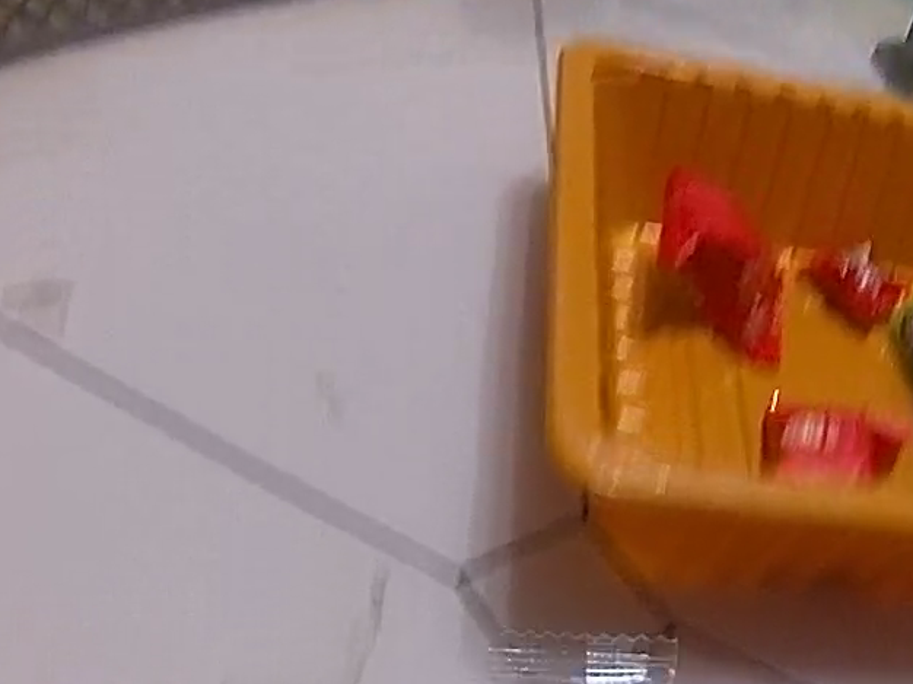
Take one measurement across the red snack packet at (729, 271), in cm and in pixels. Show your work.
Actual span: about 6.5 cm
Edges: (664, 191), (779, 333)
Apparent span = sqrt((779 - 664)^2 + (333 - 191)^2) = 183 px
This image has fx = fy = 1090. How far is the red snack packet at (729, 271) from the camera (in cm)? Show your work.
Depth = focal length * actual span / apparent span = 1090 * 6.5 / 183 = 38.7 cm
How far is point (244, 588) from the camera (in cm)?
28.8
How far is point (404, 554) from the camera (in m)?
0.31
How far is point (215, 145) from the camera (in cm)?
41.4
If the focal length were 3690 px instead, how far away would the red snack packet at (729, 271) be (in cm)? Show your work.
Depth = focal length * actual span / apparent span = 3690 * 6.5 / 183 = 131.1 cm
